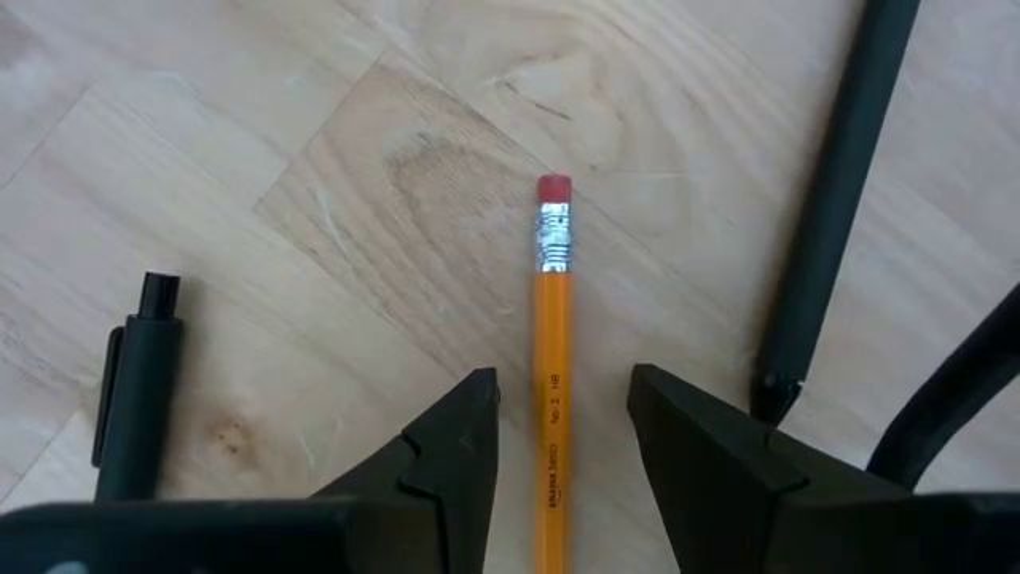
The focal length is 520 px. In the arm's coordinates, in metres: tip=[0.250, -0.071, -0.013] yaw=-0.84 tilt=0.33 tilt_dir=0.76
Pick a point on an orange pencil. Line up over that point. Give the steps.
Orange pencil: pixel (552, 375)
Going straight down, the gripper lands at: (561, 382)
Error right in the picture ≈ -0.002 m
Error up in the picture ≈ 0.002 m
Picture right, in the arm's axes = (cos(yaw), sin(yaw)) = (cos(-0.84), sin(-0.84)) = (0.667, -0.745)
Picture up, in the arm's axes = (-sin(yaw), cos(yaw)) = (0.745, 0.667)
Move = error right × picture right + error up × picture up = -0.002 × (0.667, -0.745) + 0.002 × (0.745, 0.667) = (0.000, 0.003) m
Target = tip + move = (0.250, -0.071) + (0.000, 0.003) = (0.250, -0.068) m
Length of the move = √(0.000² + 0.003²) = 0.003 m
Lined up already (within 0.02 m)? 0.003 < 0.02, so yes
